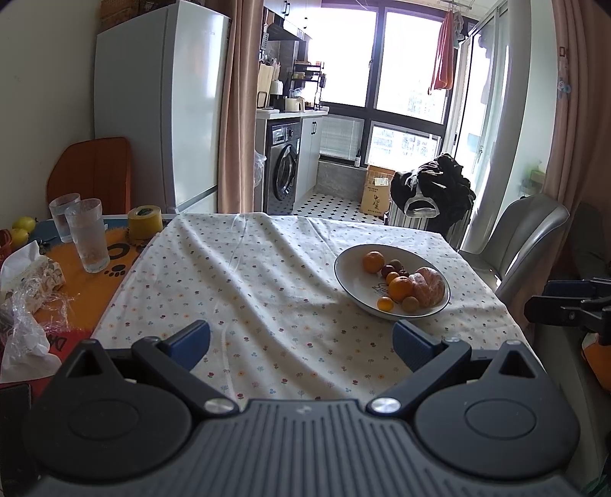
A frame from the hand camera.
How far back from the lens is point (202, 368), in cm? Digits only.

31.5

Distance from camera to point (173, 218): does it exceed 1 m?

no

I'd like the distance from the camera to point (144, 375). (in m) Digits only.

0.077

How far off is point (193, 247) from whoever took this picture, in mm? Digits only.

534

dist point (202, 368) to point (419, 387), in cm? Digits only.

31.0

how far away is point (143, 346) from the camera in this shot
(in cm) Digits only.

8.3

